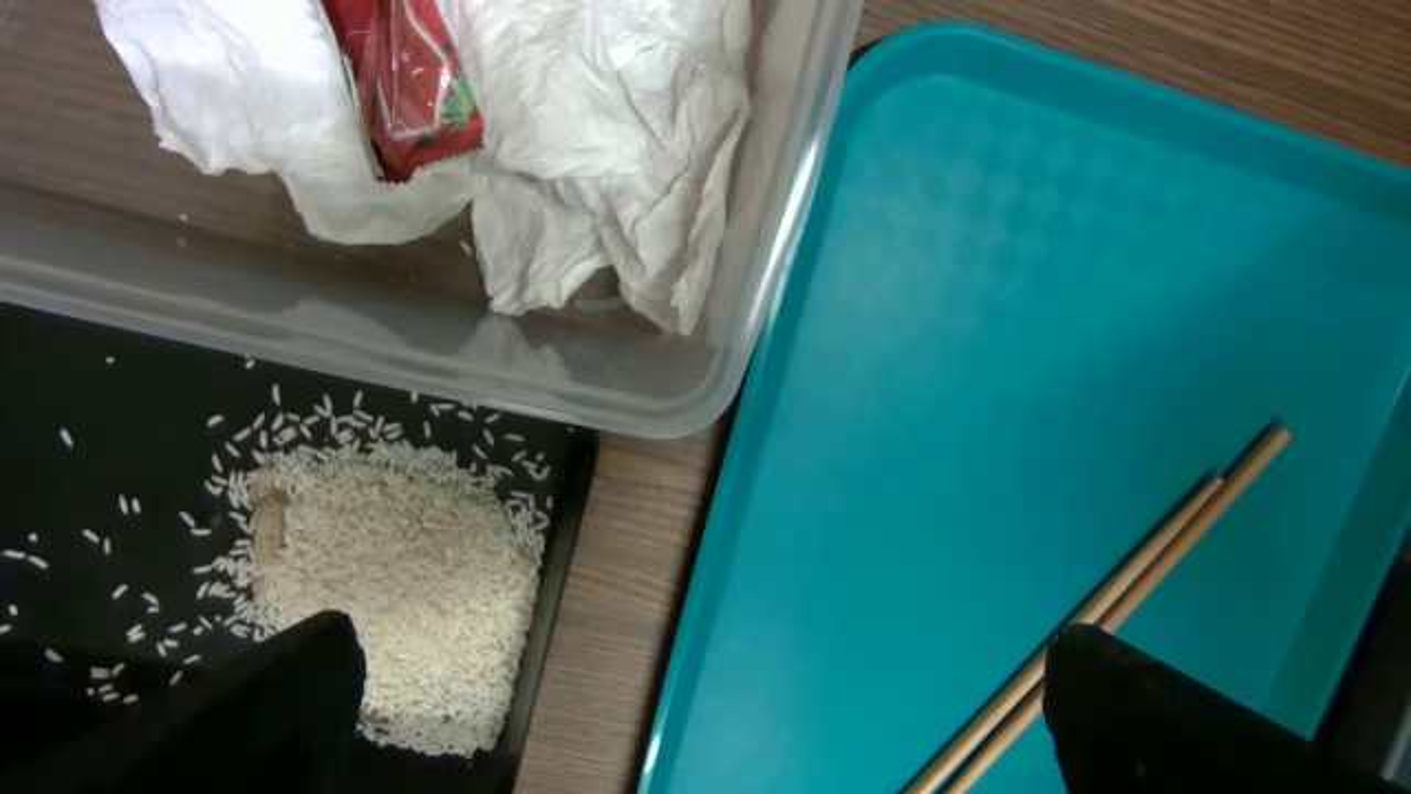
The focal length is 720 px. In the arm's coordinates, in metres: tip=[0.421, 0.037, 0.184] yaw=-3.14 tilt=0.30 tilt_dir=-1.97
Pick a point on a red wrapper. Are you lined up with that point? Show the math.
Red wrapper: at (419, 109)
Going straight down, the gripper lands at: (646, 400)
Offset right in the image ≈ -0.070 m
Offset up in the image ≈ 0.097 m
Image right, in the arm's axes = (cos(yaw), sin(yaw)) = (cos(-3.14), sin(-3.14)) = (-1.000, -0.002)
Image up, in the arm's axes = (-sin(yaw), cos(yaw)) = (0.002, -1.000)
Move = offset right * image right + offset up * image up = -0.070 * (-1.000, -0.002) + 0.097 * (0.002, -1.000) = (0.070, -0.097) m
Target = tip + move = (0.421, 0.037) + (0.070, -0.097) = (0.491, -0.060) m
Length of the move = sqrt(0.070^2 + (-0.097)^2) = 0.120 m
Lined up (within 0.02 m)? 0.120 >= 0.02, so no
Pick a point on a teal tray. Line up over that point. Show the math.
Teal tray: at (1099, 283)
Going straight down, the gripper lands at: (646, 400)
Offset right in the image ≈ 0.183 m
Offset up in the image ≈ 0.047 m
Image right, in the arm's axes = (cos(yaw), sin(yaw)) = (cos(-3.14), sin(-3.14)) = (-1.000, -0.002)
Image up, in the arm's axes = (-sin(yaw), cos(yaw)) = (0.002, -1.000)
Move = offset right * image right + offset up * image up = 0.183 * (-1.000, -0.002) + 0.047 * (0.002, -1.000) = (-0.183, -0.047) m
Target = tip + move = (0.421, 0.037) + (-0.183, -0.047) = (0.238, -0.010) m
Length of the move = sqrt((-0.183)^2 + (-0.047)^2) = 0.189 m
Lined up already (within 0.02 m)? 0.189 >= 0.02, so no
